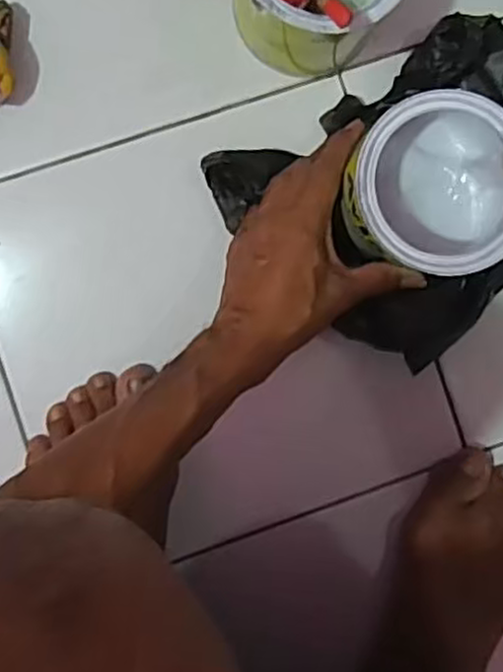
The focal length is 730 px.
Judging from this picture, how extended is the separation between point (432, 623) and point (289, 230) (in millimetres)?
276

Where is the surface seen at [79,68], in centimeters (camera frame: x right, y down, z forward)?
(-14.0, -21.6, 56.1)

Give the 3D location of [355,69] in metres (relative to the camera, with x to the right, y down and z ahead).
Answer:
(0.078, -0.198, 0.515)

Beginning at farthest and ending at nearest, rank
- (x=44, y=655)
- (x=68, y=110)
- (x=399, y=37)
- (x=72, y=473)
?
(x=68, y=110) → (x=399, y=37) → (x=72, y=473) → (x=44, y=655)

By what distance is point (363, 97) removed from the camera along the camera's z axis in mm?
506

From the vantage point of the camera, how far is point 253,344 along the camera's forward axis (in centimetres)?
43.4

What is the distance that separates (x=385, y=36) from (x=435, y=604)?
39.6 cm

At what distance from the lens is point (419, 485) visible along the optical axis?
552 mm

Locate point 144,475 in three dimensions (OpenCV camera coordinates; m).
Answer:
(-0.053, 0.066, 0.382)

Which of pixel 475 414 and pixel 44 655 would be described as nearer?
pixel 44 655

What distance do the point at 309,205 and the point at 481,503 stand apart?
0.823 ft

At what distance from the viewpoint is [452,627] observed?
20.44 inches

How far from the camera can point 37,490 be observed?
35.6cm

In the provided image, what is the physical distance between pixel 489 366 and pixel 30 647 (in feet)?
1.527

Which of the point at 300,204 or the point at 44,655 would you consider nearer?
the point at 44,655

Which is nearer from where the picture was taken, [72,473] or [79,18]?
[72,473]

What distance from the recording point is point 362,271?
18.32 inches

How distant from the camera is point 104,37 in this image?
0.559 meters

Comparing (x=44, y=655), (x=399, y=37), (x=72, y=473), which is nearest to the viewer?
(x=44, y=655)

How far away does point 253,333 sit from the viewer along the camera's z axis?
0.435 meters

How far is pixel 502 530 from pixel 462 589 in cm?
5.1

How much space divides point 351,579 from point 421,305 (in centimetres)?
21.6

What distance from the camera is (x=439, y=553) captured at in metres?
0.526
